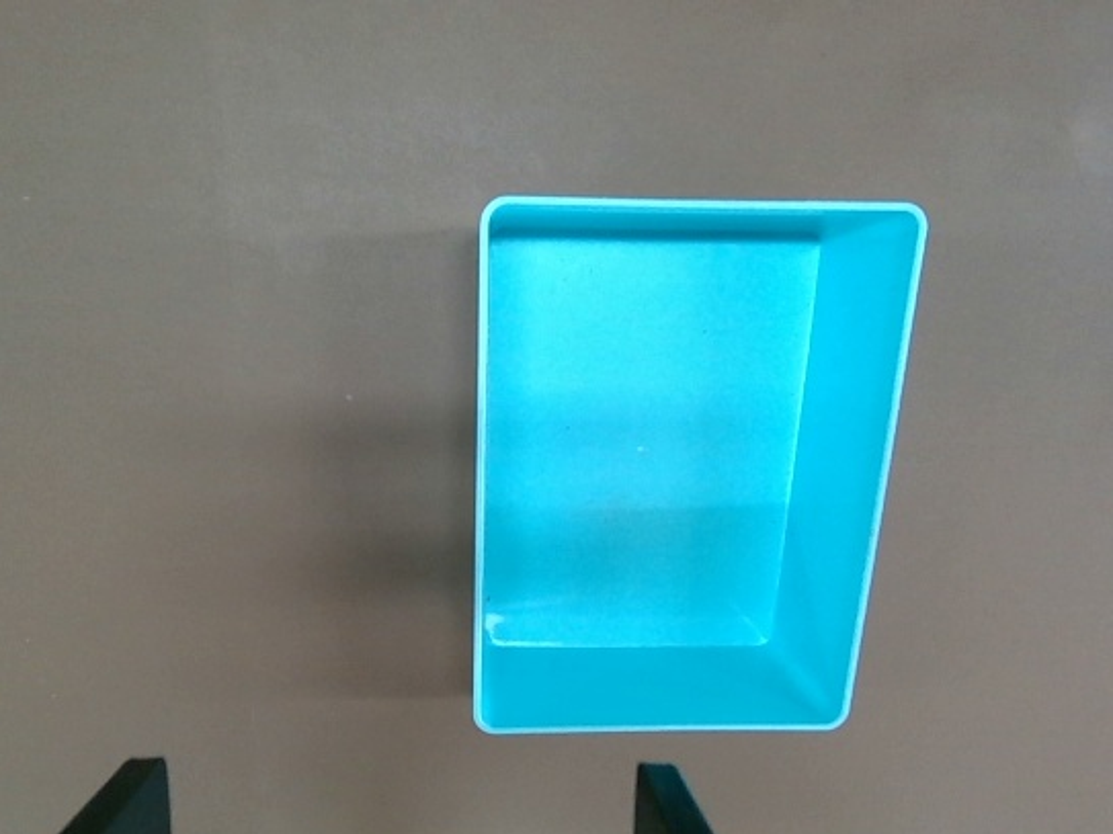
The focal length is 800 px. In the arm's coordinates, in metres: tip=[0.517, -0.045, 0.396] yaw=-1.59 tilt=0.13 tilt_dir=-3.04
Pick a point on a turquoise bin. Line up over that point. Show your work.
Turquoise bin: pixel (681, 462)
Spot straight below the gripper: (430, 442)
Gap right in the image ≈ 0.176 m
Gap up in the image ≈ -0.017 m
Image right, in the arm's axes = (cos(yaw), sin(yaw)) = (cos(-1.59), sin(-1.59)) = (-0.019, -1.000)
Image up, in the arm's axes = (-sin(yaw), cos(yaw)) = (1.000, -0.019)
Move = gap right * image right + gap up * image up = 0.176 * (-0.019, -1.000) + (-0.017) * (1.000, -0.019) = (-0.020, -0.176) m
New position = tip + move = (0.517, -0.045) + (-0.020, -0.176) = (0.497, -0.221) m
Length of the move = sqrt((-0.020)^2 + (-0.176)^2) = 0.177 m
Lined up to begin with (within 0.02 m)? 0.177 >= 0.02, so no
